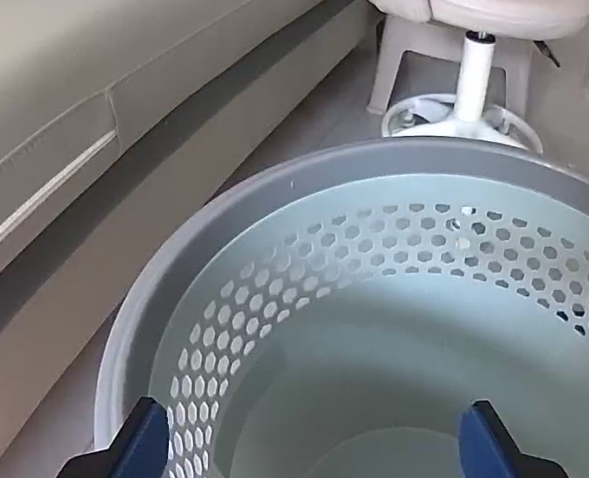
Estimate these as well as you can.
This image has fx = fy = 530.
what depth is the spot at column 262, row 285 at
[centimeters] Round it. 27
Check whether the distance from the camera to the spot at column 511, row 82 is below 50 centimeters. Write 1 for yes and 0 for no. 0
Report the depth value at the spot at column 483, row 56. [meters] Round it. 0.76
